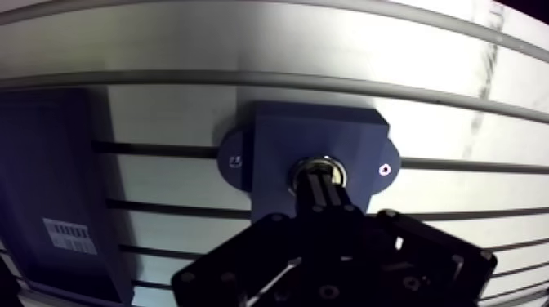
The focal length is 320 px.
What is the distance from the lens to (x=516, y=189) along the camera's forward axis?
21.7cm

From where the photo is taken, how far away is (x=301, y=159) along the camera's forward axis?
0.572 ft

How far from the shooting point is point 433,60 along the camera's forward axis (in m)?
0.17

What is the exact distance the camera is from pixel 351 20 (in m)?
0.16

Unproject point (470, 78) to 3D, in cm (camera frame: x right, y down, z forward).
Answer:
(13.9, -5.2, 17.1)

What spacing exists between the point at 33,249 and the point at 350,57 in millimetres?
332

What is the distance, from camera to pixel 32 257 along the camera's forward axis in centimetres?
24.8

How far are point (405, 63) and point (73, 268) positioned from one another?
333 mm

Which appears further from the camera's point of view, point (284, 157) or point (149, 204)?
point (149, 204)

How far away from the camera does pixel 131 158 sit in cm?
20.3

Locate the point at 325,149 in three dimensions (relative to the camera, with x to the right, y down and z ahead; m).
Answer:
(0.035, -0.004, 0.172)

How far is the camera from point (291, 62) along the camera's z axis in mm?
171

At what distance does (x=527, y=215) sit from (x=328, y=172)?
253 millimetres

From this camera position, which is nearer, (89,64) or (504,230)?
(89,64)

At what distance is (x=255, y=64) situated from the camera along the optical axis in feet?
0.56

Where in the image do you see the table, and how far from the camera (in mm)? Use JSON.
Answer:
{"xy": [326, 50], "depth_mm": 167}

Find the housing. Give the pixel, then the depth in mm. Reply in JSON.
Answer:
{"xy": [278, 139], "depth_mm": 169}

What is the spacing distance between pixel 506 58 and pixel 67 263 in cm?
41.3
